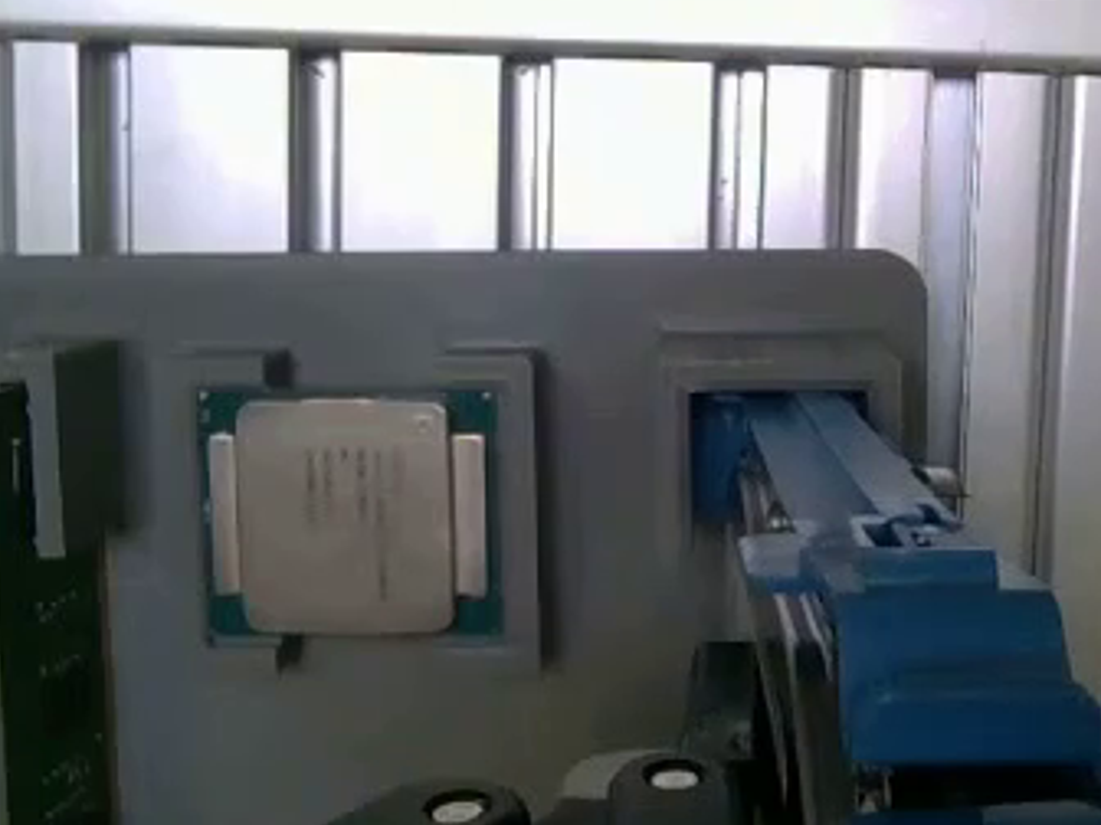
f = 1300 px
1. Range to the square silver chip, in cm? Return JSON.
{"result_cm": 22}
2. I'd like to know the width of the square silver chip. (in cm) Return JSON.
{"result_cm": 4}
